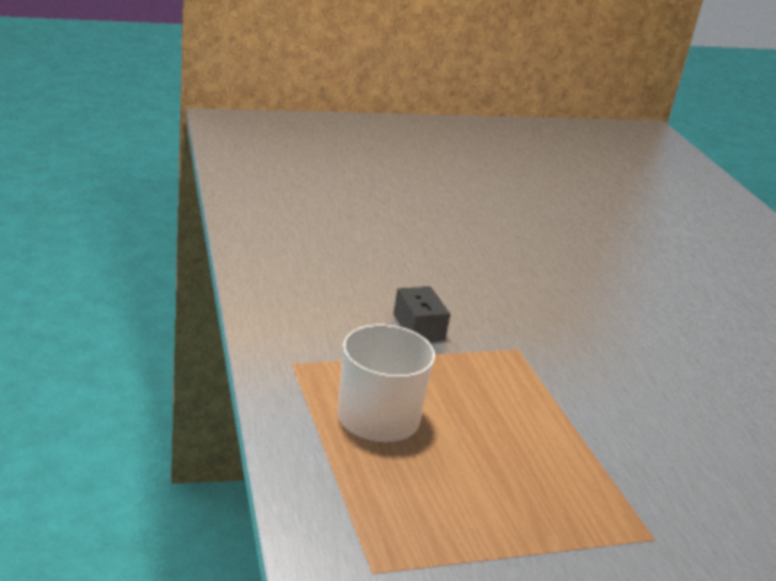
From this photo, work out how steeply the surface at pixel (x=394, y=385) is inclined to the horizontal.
88 deg
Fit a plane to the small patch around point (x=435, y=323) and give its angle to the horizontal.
89 deg
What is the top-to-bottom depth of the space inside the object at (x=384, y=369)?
0.085 m
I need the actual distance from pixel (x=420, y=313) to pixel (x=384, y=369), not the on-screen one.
0.124 m
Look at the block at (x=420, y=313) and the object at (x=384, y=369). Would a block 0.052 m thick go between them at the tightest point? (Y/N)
Y
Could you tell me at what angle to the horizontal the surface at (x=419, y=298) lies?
3 deg
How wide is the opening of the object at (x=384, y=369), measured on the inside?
0.093 m
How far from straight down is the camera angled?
60 deg
